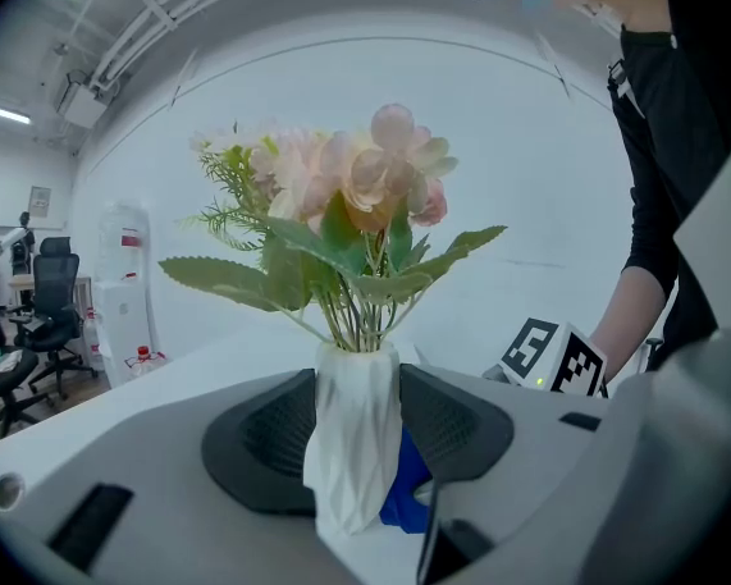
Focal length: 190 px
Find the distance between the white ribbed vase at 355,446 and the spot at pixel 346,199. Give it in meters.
0.12 m
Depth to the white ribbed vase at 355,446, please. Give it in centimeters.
9 cm
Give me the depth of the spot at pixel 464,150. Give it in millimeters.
561 mm
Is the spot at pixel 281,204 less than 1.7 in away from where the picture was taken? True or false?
false
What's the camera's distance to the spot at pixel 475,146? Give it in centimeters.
56 cm
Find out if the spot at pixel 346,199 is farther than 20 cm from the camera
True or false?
false
